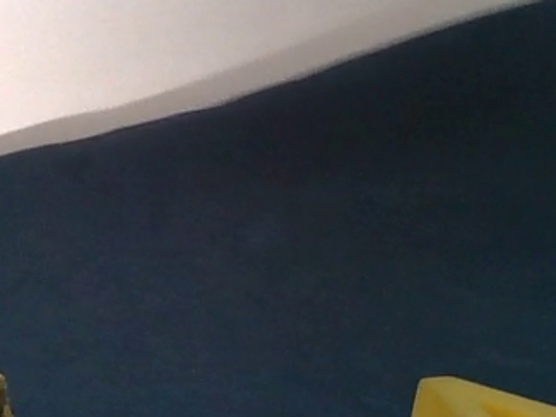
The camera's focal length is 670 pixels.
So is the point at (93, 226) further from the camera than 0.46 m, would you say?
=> no
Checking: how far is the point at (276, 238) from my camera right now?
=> about 17.6 cm
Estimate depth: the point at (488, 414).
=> about 8.3 cm
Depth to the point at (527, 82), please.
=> about 15.9 cm
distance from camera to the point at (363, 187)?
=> about 17.0 cm
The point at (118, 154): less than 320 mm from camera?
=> yes
